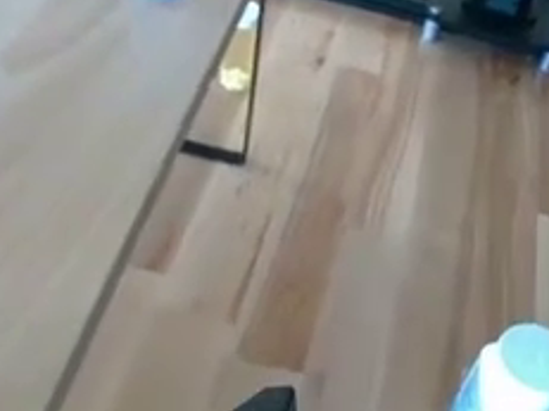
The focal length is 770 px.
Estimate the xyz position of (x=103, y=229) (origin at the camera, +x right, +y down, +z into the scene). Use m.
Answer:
(-0.059, 0.009, 0.285)

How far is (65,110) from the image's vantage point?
1.070 feet

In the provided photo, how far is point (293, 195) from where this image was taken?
51.8 centimetres

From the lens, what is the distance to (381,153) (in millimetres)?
558

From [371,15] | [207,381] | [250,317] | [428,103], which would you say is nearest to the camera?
[207,381]

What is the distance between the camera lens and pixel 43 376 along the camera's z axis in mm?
241

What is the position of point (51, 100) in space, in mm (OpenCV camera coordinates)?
(-87, -41, 330)

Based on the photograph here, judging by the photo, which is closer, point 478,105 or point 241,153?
point 241,153

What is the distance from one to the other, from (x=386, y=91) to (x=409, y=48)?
0.226 feet

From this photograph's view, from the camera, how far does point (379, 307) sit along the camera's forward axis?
0.459 m

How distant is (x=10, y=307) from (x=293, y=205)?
27.4cm

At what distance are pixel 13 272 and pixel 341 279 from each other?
0.241 meters

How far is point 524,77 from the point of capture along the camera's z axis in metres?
0.646

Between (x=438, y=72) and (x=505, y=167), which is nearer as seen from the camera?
(x=505, y=167)

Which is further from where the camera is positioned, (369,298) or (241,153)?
(241,153)

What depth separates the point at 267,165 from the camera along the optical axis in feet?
1.759

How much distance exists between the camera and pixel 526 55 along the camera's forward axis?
667mm

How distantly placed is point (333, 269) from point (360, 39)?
0.256m

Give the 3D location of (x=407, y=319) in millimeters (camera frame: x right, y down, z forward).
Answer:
(80, 68, 453)

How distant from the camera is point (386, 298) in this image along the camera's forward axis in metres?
0.464

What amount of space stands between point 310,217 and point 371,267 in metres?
0.055

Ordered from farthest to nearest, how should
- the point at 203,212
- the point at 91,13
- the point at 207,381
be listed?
the point at 203,212 → the point at 207,381 → the point at 91,13

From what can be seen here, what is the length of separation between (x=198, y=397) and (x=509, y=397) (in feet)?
0.539
